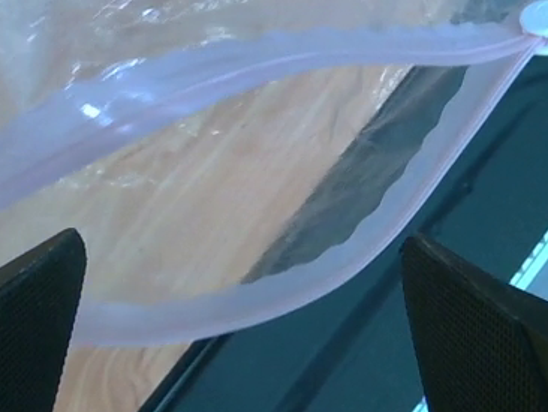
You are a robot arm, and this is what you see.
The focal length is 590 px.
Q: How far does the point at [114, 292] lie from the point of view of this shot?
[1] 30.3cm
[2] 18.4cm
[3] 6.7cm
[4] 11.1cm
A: [1]
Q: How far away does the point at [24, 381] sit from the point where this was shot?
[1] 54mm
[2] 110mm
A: [2]
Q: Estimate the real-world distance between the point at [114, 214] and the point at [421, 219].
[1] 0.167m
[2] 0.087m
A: [1]
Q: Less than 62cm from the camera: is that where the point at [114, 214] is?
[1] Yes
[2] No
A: [1]
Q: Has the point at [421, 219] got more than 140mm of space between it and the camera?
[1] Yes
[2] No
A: [1]
